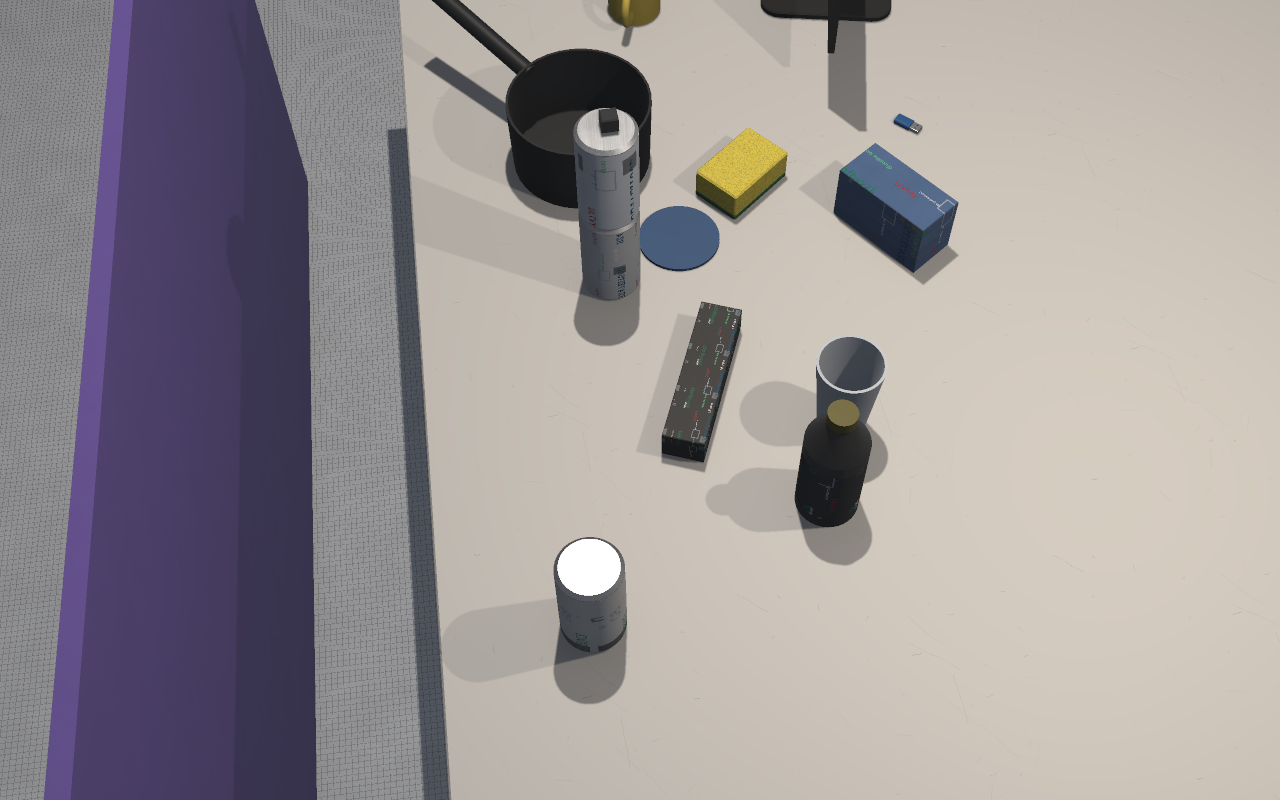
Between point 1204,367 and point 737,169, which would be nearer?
point 1204,367

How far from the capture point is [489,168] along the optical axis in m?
1.788

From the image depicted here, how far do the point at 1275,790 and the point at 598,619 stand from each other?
641 mm

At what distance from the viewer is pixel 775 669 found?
143.2 cm

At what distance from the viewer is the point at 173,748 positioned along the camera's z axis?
1417 millimetres

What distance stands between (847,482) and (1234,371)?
492 mm

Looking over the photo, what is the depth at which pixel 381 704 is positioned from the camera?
2213 millimetres

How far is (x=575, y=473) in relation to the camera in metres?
1.554

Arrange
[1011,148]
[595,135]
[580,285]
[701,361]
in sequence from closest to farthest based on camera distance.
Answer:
1. [595,135]
2. [701,361]
3. [580,285]
4. [1011,148]

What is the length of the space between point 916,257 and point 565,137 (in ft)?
1.490

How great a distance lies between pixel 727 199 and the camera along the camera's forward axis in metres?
1.721

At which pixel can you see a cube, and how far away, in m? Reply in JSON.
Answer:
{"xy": [608, 120], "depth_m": 1.473}

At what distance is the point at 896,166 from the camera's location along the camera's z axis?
1684 mm

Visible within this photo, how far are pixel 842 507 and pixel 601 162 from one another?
42.1 centimetres

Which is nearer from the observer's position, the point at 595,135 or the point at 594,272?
the point at 595,135

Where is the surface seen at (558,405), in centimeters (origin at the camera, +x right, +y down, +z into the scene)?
(-8.8, 0.6, 160.1)

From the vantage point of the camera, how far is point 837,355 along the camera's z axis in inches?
60.09

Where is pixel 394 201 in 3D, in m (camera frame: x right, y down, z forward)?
(-0.455, -0.368, 2.751)

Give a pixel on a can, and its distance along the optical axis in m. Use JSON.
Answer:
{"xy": [607, 171], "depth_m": 1.494}
